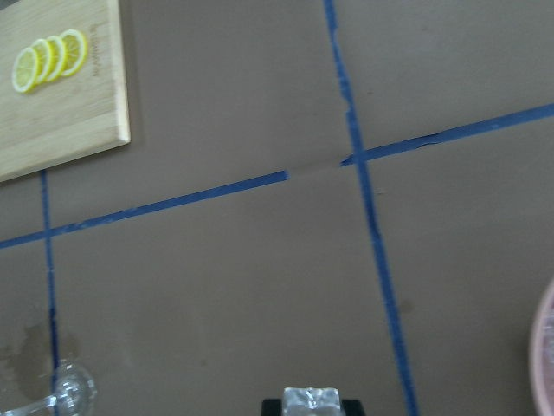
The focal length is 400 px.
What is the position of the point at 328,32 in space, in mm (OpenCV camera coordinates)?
(50, -173, 397)

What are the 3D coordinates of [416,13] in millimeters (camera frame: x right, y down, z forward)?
(128, -178, 368)

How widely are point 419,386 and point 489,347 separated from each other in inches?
2.53

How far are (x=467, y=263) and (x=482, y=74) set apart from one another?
0.530ft

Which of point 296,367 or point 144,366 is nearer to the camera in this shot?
point 296,367

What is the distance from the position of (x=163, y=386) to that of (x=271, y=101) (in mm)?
316

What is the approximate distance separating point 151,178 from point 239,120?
123 millimetres

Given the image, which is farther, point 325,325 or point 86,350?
point 86,350

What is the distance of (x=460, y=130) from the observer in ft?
1.13

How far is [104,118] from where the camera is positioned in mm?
467

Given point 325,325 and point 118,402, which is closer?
point 325,325

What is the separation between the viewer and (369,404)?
0.34 metres

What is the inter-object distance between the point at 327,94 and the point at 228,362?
0.921 ft

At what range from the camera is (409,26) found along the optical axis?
36.9cm

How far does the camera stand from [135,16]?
19.37 inches

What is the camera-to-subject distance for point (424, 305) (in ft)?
1.10

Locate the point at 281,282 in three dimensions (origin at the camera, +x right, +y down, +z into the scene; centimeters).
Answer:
(0.4, 7.2, 38.5)

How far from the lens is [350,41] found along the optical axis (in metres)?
0.39

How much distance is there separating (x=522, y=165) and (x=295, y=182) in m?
0.19

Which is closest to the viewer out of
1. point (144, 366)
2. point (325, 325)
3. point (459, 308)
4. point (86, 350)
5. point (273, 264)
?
point (459, 308)

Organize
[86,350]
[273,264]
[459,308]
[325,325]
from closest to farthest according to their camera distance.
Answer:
[459,308], [325,325], [273,264], [86,350]

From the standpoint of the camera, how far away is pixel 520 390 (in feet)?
0.97

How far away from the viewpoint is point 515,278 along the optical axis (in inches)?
12.29
